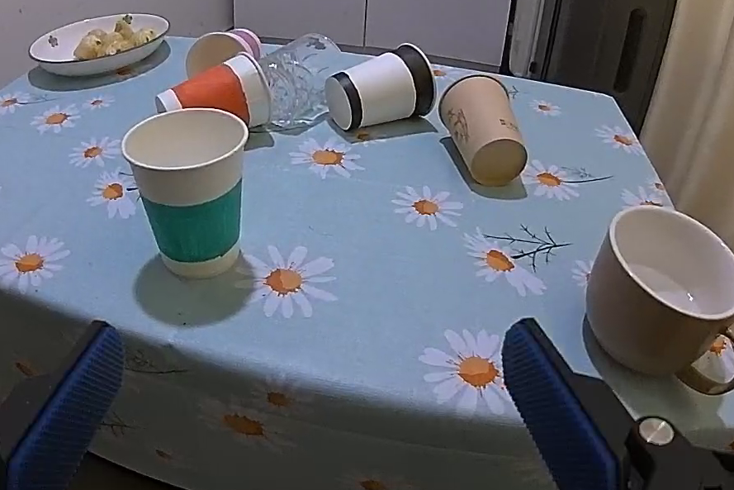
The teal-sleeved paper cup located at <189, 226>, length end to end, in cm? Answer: 10.6 centimeters
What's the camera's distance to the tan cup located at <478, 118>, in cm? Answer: 40.5 centimeters
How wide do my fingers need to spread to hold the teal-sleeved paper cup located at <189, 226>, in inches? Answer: 2.4 inches
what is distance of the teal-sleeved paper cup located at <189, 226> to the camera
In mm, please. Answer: 291 millimeters
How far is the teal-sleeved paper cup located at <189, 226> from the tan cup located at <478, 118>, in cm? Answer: 25.3 centimeters
